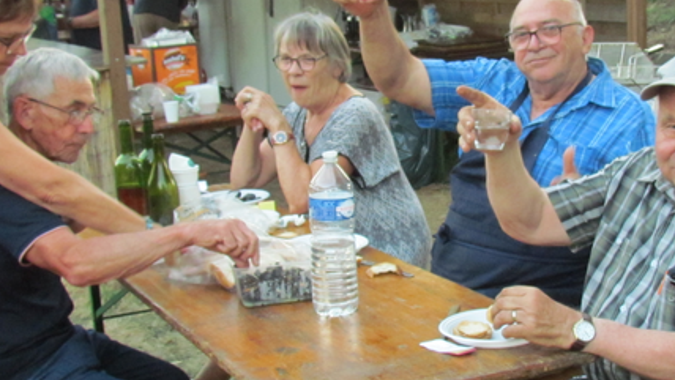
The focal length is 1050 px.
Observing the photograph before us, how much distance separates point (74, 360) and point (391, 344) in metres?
0.89

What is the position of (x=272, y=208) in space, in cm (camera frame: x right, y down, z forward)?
(-21, 6, 350)

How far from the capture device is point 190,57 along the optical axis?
7478mm

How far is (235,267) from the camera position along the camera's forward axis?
268 centimetres

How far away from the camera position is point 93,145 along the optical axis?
6.98m

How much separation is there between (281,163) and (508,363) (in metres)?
1.45

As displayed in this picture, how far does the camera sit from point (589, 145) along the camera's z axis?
9.51 feet

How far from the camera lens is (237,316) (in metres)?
2.58

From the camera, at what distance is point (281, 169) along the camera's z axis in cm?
342

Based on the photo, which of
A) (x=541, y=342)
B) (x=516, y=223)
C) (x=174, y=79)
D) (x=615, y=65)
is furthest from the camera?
(x=174, y=79)

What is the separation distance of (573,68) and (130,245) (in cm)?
134

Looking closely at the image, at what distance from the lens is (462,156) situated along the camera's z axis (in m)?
3.12

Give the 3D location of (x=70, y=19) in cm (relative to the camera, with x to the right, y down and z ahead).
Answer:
(-213, -136, 868)

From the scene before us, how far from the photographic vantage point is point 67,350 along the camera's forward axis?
2.72 m

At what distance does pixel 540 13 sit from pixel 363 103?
729 mm

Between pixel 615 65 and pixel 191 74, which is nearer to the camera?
pixel 615 65

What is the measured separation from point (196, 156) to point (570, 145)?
5659 mm

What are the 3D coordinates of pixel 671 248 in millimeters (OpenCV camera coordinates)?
(708, 124, 2176)

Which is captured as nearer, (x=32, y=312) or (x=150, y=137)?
(x=32, y=312)

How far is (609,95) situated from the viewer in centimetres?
297

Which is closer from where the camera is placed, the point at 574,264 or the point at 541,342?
the point at 541,342

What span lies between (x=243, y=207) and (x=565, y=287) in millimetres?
1064

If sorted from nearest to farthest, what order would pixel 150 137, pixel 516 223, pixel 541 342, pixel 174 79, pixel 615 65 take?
pixel 541 342, pixel 516 223, pixel 150 137, pixel 615 65, pixel 174 79
